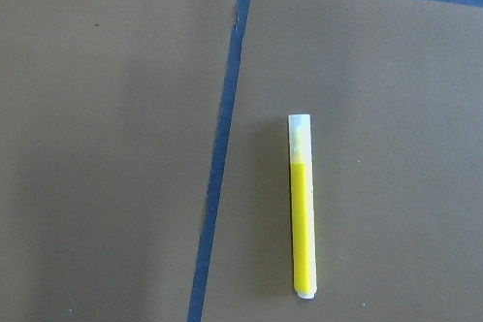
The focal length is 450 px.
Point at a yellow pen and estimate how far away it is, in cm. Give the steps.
Location: (303, 211)
Opposite edges: (298, 114), (305, 298)
Size in pixels = √((305 - 298)² + (298 - 114)²) = 184 px
Actual size ≈ 13.4 cm
Depth = focal length × actual size / size in pixels = 450 × 13.4 / 184 = 32.8 cm
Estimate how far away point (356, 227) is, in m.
0.333
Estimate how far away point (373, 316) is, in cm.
32.9
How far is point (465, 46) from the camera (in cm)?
33.6
